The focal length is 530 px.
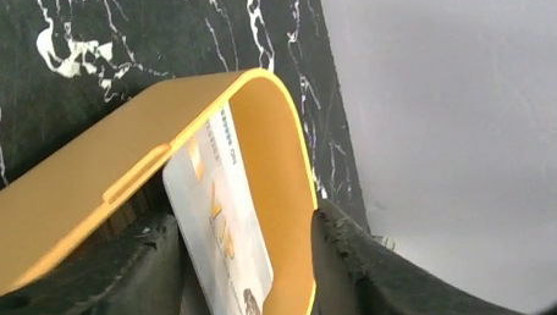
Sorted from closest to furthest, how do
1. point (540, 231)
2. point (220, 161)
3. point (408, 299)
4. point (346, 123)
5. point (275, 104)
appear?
1. point (408, 299)
2. point (220, 161)
3. point (275, 104)
4. point (346, 123)
5. point (540, 231)

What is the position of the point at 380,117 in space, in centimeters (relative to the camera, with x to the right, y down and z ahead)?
(8.5, -3.3, 44.8)

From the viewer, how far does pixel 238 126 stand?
0.647 feet

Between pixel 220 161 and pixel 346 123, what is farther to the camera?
pixel 346 123

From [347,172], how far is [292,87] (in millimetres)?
128

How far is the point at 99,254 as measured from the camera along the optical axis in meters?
0.10

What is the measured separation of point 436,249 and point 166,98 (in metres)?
0.43

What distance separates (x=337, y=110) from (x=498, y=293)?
10.99 inches

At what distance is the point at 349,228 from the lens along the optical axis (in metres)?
0.12

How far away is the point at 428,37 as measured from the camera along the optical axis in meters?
0.40

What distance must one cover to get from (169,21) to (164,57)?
1.5 cm

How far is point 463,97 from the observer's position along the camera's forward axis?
416 millimetres

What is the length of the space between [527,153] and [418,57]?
119 mm

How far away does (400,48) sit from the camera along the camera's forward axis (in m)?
0.41

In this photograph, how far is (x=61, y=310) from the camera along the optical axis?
0.07 m

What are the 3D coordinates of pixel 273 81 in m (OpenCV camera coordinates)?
(-0.002, -0.026, 0.182)

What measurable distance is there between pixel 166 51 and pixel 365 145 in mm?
289

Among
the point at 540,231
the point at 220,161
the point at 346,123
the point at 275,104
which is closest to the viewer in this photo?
the point at 220,161

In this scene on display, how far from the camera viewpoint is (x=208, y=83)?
0.16 metres

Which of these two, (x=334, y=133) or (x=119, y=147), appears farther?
(x=334, y=133)

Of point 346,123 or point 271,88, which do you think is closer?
point 271,88

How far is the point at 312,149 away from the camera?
349 mm

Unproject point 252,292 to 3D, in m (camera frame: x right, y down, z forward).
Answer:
(-0.010, 0.049, 0.192)
